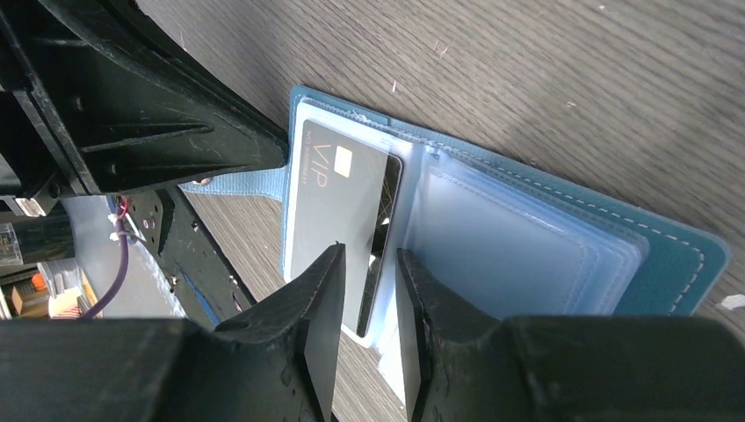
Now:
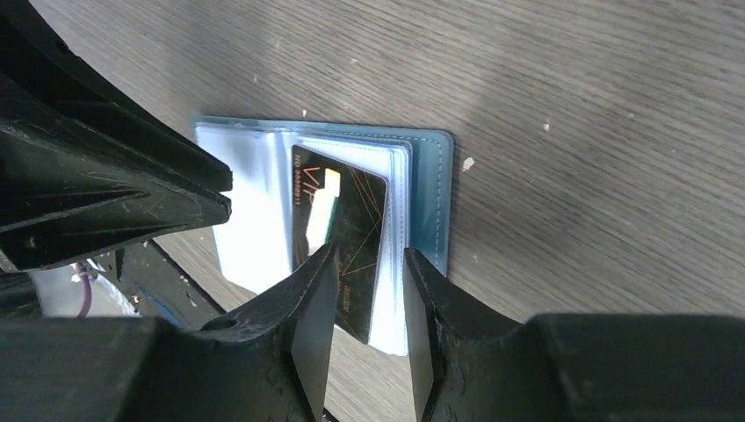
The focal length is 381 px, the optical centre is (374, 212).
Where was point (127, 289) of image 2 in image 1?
[167, 266]
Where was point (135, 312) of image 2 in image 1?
[170, 293]
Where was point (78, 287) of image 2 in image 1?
[114, 244]
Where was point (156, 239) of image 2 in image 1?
[210, 228]
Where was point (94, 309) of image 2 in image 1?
[127, 270]
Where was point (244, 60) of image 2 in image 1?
[384, 60]
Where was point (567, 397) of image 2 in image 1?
on the gripper
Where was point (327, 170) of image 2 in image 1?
moved
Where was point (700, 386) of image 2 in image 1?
on the gripper
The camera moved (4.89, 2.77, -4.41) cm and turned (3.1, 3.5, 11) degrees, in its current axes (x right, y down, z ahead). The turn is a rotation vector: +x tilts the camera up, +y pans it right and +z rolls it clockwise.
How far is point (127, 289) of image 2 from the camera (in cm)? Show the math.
Same point in image 1: (167, 266)
Lens distortion: small
Corrected for the turn = (167, 266) rotated by (-3.1, -3.5, -11) degrees = (150, 332)
Disparity in y = 332 - 289 = 43 px
Pixels from centre = 332 - 212 = 120 px
Depth = (focal length * move down - pixels from centre * move ahead) / disparity = (381 * 2.77 - 120 * (-4.41)) / 43 = (1055.37 - (-529.2)) / 43 = 1584.57 / 43 = 36.9 cm
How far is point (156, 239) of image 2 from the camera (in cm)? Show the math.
Same point in image 1: (210, 228)
Lens distortion: small
Corrected for the turn = (210, 228) rotated by (-3.1, -3.5, -11) degrees = (189, 284)
Disparity in y = 284 - 239 = 45 px
Pixels from centre = 284 - 212 = 72 px
Depth = (focal length * move down - pixels from centre * move ahead) / disparity = (381 * 2.77 - 72 * (-4.41)) / 45 = (1055.37 - (-317.52)) / 45 = 1372.89 / 45 = 30.5 cm
